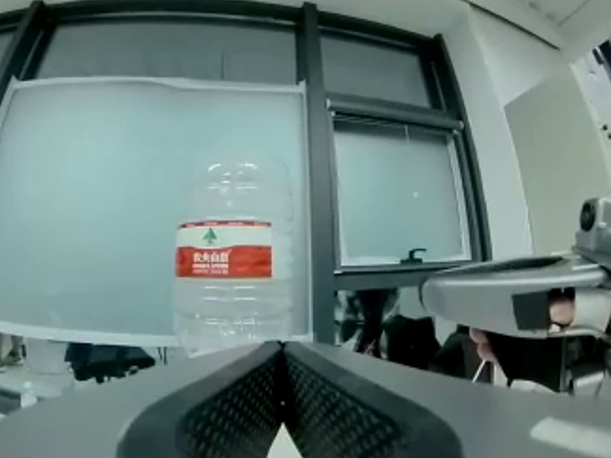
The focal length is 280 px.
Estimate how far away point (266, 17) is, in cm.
147.8
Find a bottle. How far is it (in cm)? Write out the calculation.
Position in the image: (232, 236)
Edge pixels: (176, 257), (291, 259)
Apparent size = √((291 − 176)² + (259 − 257)²) = 115 px
True size ≈ 20.8 cm
Distance from the camera = focal length × true size ÷ apparent size = 280 × 20.8 ÷ 115 = 50.6 cm
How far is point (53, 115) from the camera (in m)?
1.132
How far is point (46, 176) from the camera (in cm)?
106.8
